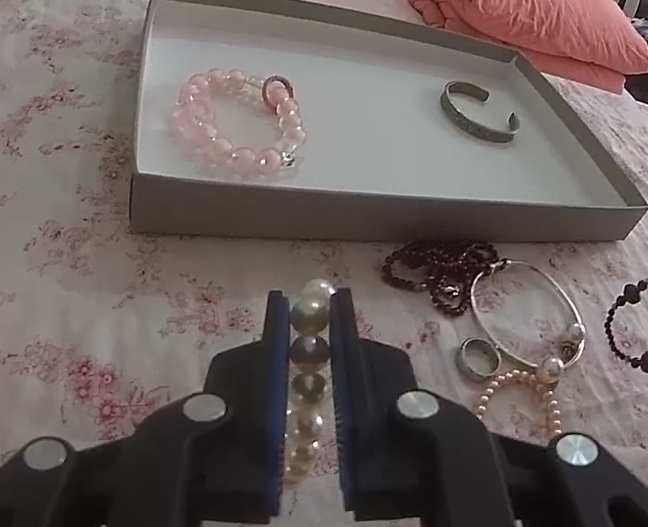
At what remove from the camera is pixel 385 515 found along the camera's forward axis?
7.5 centimetres

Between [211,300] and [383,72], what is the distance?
0.816 ft

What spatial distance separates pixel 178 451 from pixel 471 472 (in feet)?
0.138

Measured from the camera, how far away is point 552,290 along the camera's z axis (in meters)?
0.279

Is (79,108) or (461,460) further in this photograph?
(79,108)

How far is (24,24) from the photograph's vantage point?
0.963 ft

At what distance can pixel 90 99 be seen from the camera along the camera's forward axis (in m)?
0.267

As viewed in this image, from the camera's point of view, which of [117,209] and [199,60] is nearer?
[117,209]

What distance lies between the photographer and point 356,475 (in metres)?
0.075

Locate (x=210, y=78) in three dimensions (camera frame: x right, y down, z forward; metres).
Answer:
(-0.068, -0.109, 0.291)

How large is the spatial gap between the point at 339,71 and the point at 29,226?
0.814 feet

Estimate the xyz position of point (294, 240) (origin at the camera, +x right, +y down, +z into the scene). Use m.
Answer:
(-0.014, -0.011, 0.247)

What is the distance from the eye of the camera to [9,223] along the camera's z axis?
19.9cm

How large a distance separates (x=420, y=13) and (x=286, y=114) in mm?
1253

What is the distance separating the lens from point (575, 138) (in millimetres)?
375

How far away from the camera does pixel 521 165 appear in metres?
0.356

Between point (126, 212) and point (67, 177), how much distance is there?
3.7cm

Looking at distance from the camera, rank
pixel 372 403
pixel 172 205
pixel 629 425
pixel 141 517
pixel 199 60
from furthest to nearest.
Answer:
pixel 199 60 > pixel 629 425 > pixel 172 205 > pixel 372 403 > pixel 141 517

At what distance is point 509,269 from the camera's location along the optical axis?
280mm

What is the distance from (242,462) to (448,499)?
0.031 meters

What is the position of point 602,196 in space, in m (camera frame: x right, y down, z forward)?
(0.210, -0.044, 0.349)

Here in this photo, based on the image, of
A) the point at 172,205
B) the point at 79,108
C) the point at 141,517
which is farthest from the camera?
the point at 79,108

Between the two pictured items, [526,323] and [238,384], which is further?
[526,323]
